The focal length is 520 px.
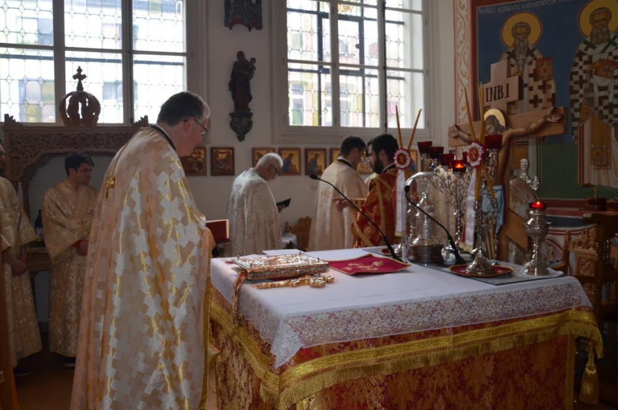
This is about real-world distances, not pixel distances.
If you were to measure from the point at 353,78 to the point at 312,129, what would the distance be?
1.15 metres

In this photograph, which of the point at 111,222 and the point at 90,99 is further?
the point at 90,99

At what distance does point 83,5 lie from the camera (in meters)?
6.47

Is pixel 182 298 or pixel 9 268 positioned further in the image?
pixel 9 268

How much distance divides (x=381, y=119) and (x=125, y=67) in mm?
3801

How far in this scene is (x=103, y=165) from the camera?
614 centimetres

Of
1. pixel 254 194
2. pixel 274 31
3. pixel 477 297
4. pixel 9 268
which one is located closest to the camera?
pixel 477 297

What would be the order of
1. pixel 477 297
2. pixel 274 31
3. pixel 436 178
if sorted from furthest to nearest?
pixel 274 31
pixel 436 178
pixel 477 297

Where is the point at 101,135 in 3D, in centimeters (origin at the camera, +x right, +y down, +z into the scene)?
(-220, -74, 548)

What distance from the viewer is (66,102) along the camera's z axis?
19.0 feet

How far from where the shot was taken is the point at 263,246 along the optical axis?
18.5ft

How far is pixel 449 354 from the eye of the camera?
86.8 inches

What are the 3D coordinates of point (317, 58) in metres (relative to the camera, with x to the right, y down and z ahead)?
(0.13, -2.17, 7.66)

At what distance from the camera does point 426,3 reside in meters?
8.38

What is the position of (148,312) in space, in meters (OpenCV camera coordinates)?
(-0.76, 0.51, 2.44)

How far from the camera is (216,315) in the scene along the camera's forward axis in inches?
111

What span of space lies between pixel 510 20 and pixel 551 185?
222 cm

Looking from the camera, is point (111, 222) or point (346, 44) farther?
point (346, 44)

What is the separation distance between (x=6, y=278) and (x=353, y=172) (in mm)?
3492

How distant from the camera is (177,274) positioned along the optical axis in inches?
96.7

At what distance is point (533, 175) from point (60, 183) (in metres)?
5.44

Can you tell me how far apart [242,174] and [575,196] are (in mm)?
3875

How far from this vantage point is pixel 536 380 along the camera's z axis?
2.49 meters
